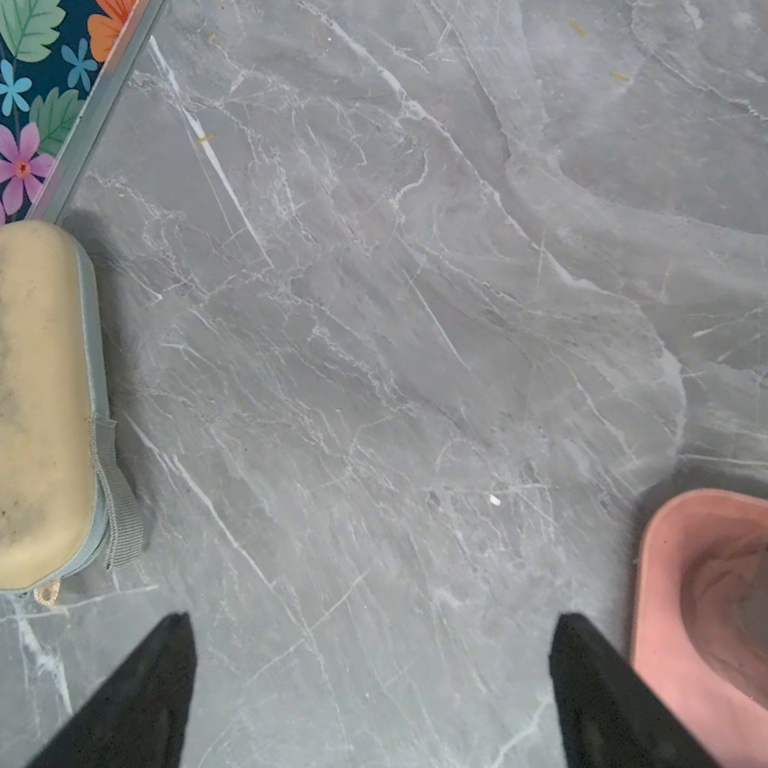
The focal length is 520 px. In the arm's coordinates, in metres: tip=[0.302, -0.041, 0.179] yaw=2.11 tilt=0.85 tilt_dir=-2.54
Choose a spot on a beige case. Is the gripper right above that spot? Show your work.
Beige case: at (17, 401)
Going straight down, the gripper lands at: (397, 601)
Offset right in the image: about -0.179 m
Offset up in the image: about 0.084 m
Image right, in the arm's axes = (cos(yaw), sin(yaw)) = (cos(2.11), sin(2.11)) = (-0.513, 0.858)
Image up, in the arm's axes = (-sin(yaw), cos(yaw)) = (-0.858, -0.513)
Move = offset right * image right + offset up * image up = -0.179 * (-0.513, 0.858) + 0.084 * (-0.858, -0.513) = (0.020, -0.197) m
Goal = tip + move = (0.302, -0.041) + (0.020, -0.197) = (0.322, -0.238) m
Distance to move = sqrt(0.020^2 + (-0.197)^2) = 0.198 m
Lined up (within 0.02 m)? 0.198 >= 0.02, so no
